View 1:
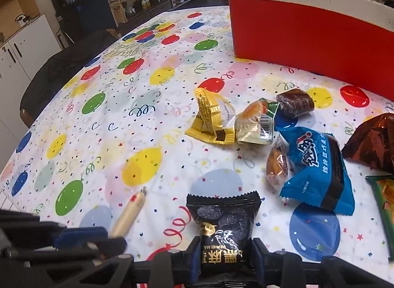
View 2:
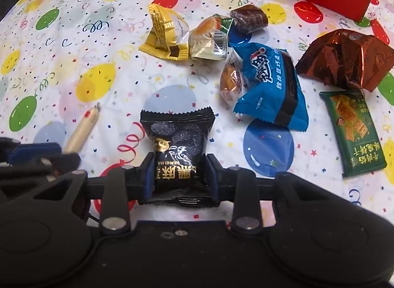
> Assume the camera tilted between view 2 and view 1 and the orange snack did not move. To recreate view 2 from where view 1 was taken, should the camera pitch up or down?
Down.
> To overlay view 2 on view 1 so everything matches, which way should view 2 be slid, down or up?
Down.
